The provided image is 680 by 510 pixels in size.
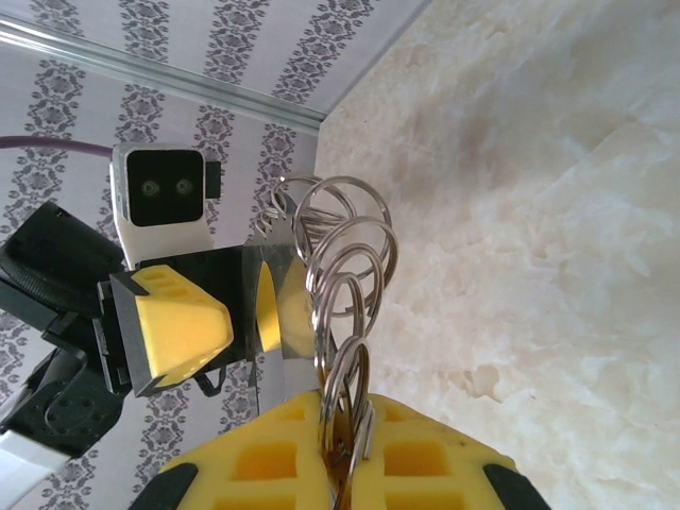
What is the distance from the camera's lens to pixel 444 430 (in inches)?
2.90

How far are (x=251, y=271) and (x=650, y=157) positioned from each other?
233 mm

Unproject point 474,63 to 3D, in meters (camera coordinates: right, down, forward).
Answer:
(0.130, -0.190, 0.402)

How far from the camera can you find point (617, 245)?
24.4cm

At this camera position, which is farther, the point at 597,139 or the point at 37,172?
the point at 37,172

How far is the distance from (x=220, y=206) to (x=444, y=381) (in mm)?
606

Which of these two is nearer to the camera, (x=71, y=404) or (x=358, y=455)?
(x=358, y=455)

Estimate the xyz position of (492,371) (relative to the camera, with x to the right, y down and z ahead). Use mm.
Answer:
(117, 86, 319)

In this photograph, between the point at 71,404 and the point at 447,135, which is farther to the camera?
the point at 447,135

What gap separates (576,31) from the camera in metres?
0.296

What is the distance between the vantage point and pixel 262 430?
0.074 metres

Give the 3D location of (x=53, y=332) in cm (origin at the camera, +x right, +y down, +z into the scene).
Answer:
(-18.8, 4.8, 27.1)

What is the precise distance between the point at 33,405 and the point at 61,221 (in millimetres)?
126

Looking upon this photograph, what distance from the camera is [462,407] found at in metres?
0.342

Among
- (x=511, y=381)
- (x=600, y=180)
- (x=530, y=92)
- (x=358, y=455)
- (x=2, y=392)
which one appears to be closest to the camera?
(x=358, y=455)

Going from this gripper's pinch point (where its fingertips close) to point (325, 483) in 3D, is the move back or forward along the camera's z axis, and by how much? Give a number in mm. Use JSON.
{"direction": "back", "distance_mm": 31}

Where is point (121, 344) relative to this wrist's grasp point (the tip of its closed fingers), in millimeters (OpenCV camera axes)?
(-114, 9, 123)

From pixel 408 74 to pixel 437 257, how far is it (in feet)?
0.858

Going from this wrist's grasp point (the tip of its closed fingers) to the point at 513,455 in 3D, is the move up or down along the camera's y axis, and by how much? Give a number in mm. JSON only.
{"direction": "down", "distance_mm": 101}

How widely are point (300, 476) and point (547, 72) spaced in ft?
1.142

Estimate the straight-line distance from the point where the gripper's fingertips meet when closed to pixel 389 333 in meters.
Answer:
0.386

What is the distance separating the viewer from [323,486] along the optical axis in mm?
61

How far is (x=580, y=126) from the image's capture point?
0.921ft

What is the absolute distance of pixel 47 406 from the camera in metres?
0.277

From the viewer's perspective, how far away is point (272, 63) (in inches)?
29.13

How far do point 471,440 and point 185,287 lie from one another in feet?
0.478

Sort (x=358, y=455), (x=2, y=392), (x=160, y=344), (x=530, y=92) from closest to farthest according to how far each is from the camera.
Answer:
(x=358, y=455) < (x=160, y=344) < (x=530, y=92) < (x=2, y=392)
